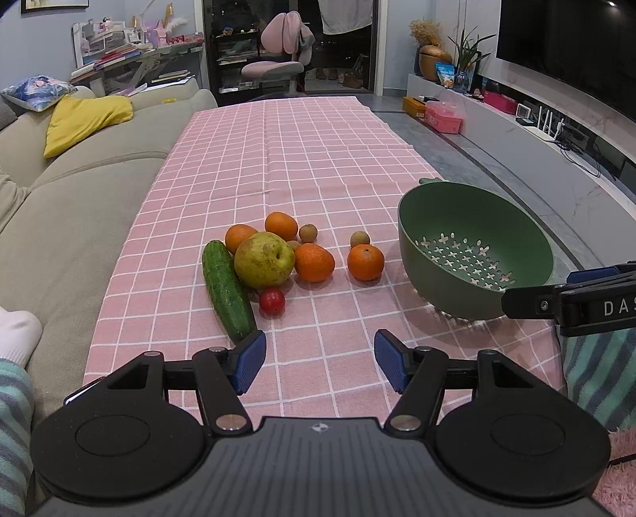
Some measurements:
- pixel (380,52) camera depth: 239.1 centimeters
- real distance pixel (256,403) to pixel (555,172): 173.4 centimeters
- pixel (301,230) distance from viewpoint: 38.7 centimeters
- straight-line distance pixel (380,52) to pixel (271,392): 318.6 centimeters
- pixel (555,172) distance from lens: 116.9 centimeters
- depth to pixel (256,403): 24.3 centimeters
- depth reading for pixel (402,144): 66.0 centimeters
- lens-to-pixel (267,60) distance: 210.5 centimeters
